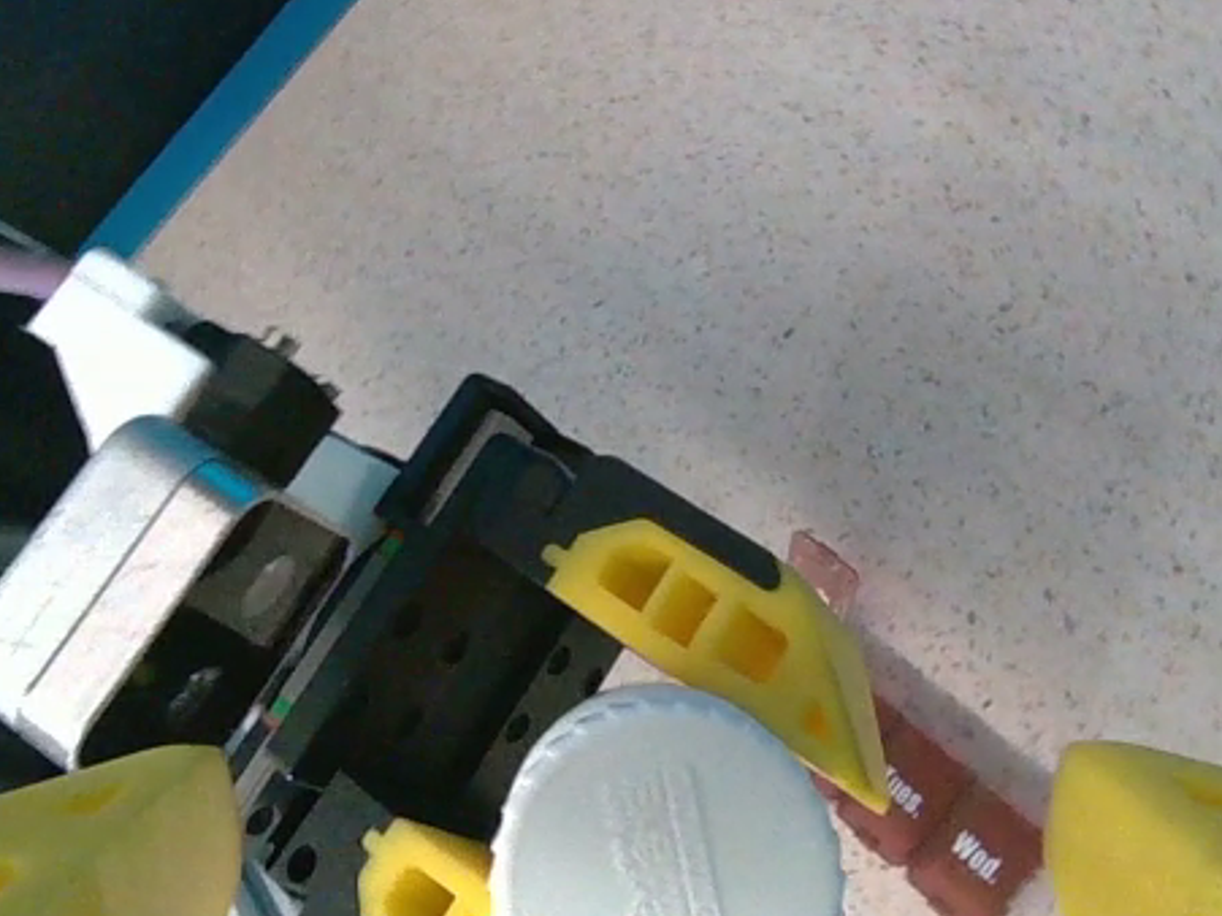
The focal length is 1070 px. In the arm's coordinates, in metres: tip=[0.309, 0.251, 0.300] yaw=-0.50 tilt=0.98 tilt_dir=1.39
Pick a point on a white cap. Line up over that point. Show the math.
White cap: pixel (665, 887)
Going straight down, the gripper lands at: (770, 823)
Gap right in the picture ≈ -0.012 m
Gap up in the picture ≈ -0.007 m
Picture right, in the arm's axes = (cos(yaw), sin(yaw)) = (cos(-0.50), sin(-0.50)) = (0.878, -0.479)
Picture up, in the arm's axes = (-sin(yaw), cos(yaw)) = (0.479, 0.878)
Move = gap right · picture right + gap up · picture up = -0.012 · (0.878, -0.479) + (-0.007) · (0.479, 0.878) = (-0.014, 0.000) m
Target = tip + move = (0.309, 0.251) + (-0.014, 0.000) = (0.295, 0.251) m
Length of the move = √((-0.014)² + 0.000²) = 0.014 m
Lined up before moving (within 0.02 m)? 0.014 < 0.02, so yes
